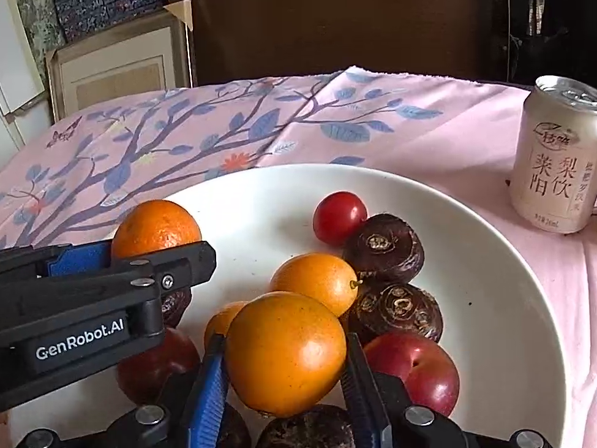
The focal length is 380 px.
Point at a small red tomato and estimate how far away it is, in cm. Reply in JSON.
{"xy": [339, 214], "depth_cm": 20.4}
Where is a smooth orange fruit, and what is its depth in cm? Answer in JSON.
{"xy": [285, 341], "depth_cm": 10.1}
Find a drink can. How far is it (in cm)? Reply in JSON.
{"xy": [567, 134], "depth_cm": 16.0}
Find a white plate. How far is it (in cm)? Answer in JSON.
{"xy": [503, 344], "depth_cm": 14.8}
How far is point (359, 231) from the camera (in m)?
0.197
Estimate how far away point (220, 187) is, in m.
0.240
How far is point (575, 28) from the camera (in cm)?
56.9
